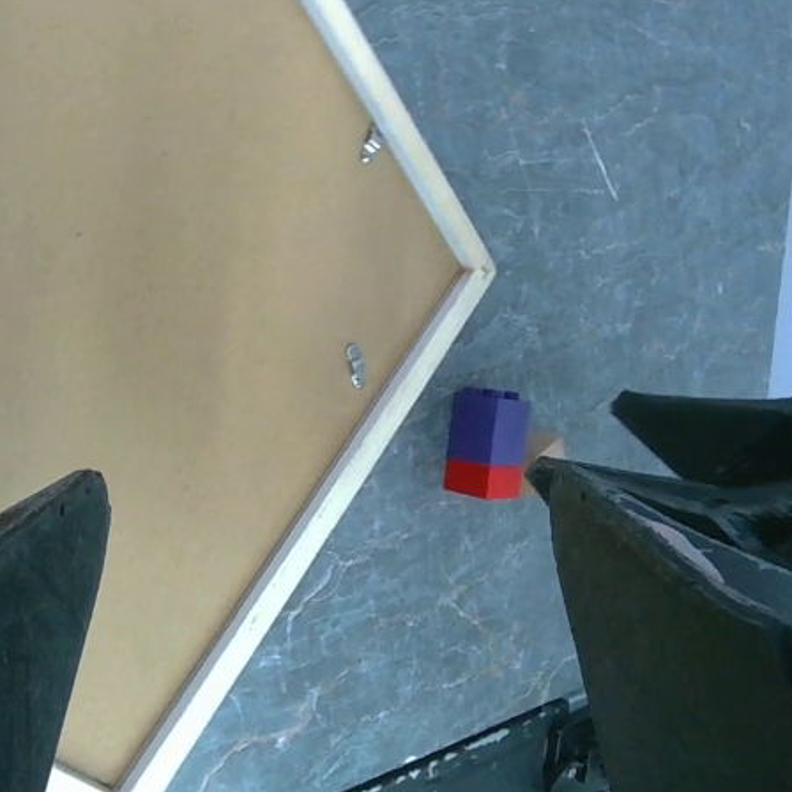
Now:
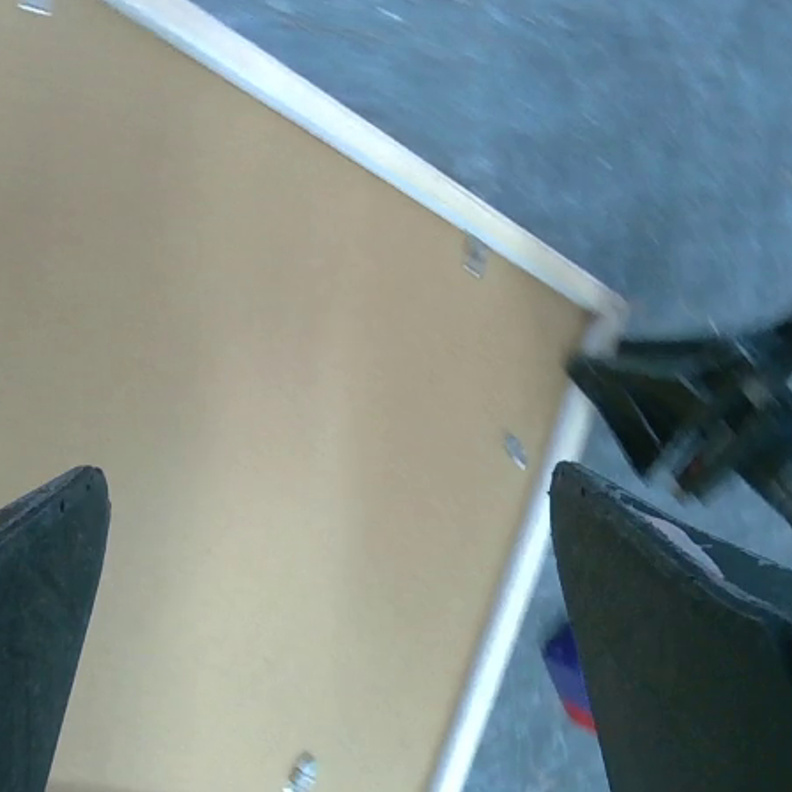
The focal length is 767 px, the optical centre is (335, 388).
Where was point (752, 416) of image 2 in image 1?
moved
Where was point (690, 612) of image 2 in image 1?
on the gripper
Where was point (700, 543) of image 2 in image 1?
on the gripper
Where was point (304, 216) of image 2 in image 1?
out of view
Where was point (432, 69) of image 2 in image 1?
out of view
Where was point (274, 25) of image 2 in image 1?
out of view
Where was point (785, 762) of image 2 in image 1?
on the gripper
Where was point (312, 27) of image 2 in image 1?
out of view
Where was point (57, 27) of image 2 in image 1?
out of view
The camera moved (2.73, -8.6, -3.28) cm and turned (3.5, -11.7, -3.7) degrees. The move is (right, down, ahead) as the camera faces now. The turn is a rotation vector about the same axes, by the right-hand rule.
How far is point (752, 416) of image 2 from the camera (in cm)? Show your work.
Match in image 1: it moved, so can't triangulate
Depth ≈ 33.2 cm
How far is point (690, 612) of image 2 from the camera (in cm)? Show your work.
Match in image 1: it moves with the camera, so can't triangulate
Depth ≈ 9.0 cm
